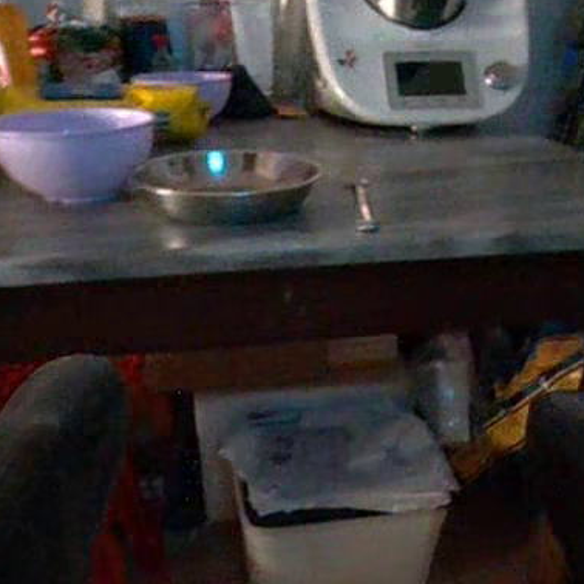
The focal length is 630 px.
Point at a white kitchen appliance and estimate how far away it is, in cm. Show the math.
Position in the image: (410, 59)
Opposite edges: (315, 59), (527, 59)
Apparent size = 527 - 315 = 212 px
Actual size ≈ 27.9 cm
Distance = focal length × actual size / apparent size = 630 × 27.9 / 212 = 82.9 cm
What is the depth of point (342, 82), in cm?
79.1
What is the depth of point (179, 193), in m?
0.457
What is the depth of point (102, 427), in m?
0.090
